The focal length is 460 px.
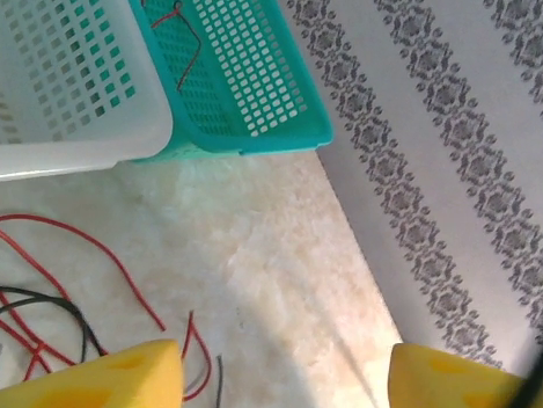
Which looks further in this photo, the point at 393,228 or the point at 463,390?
the point at 393,228

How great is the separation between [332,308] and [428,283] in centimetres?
23.3

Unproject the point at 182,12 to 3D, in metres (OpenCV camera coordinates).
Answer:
(-0.112, -0.240, 0.569)

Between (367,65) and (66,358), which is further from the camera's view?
(367,65)

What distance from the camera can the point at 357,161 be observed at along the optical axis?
0.77 m

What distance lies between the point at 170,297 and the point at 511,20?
584mm

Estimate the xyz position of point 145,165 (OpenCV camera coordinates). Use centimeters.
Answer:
(-11.7, -3.6, 42.6)

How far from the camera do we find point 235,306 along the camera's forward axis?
446 mm

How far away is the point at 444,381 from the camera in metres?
0.07

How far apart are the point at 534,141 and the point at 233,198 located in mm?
436

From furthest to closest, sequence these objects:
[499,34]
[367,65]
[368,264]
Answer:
[368,264] > [367,65] > [499,34]

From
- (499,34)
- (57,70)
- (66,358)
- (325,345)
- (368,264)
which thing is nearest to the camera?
(66,358)

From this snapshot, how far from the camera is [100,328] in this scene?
0.33 metres

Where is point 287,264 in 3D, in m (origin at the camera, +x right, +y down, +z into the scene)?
(0.019, 0.072, 0.542)

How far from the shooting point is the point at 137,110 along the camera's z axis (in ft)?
1.01

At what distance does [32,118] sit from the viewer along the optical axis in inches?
13.26

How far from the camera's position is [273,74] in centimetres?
54.7

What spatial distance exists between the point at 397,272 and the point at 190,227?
0.44 meters

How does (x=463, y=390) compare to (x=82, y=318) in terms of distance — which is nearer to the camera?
(x=463, y=390)

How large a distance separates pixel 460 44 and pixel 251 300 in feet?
1.59

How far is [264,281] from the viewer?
49.6 centimetres

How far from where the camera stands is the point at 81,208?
1.163 ft

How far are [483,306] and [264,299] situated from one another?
0.40 metres
